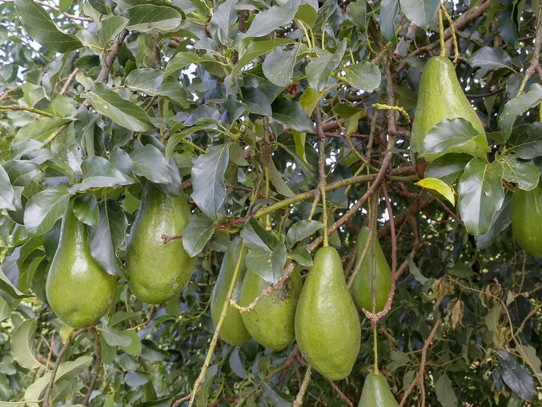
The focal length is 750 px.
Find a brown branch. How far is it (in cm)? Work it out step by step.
Position in the image: (58, 364)
Edge pixels: (42, 405), (78, 329)
Span in pixels = √((78 − 42)² + (405 − 329)²) = 84 px
Physical span ≈ 11.1 cm
Distance from the camera = focal length × physical span ÷ span in pixels = 750 × 11.1 ÷ 84 = 99.1 cm
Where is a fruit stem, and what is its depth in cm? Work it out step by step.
Position in the image: (217, 331)
Edge pixels: (191, 406), (244, 246)
Span in pixels = √((244 − 191)² + (406 − 246)²) = 169 px
Physical span ≈ 16.4 cm
Distance from the camera = focal length × physical span ÷ span in pixels = 750 × 16.4 ÷ 169 = 72.8 cm
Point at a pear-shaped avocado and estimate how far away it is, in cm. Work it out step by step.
Position in the image: (328, 318)
Edge pixels: (322, 247), (333, 379)
Span in pixels = √((333 − 322)² + (379 − 247)²) = 132 px
Physical span ≈ 13.8 cm
Distance from the camera = focal length × physical span ÷ span in pixels = 750 × 13.8 ÷ 132 = 78.4 cm
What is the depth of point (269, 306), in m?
0.81
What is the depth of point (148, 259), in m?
0.80
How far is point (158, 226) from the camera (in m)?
0.81
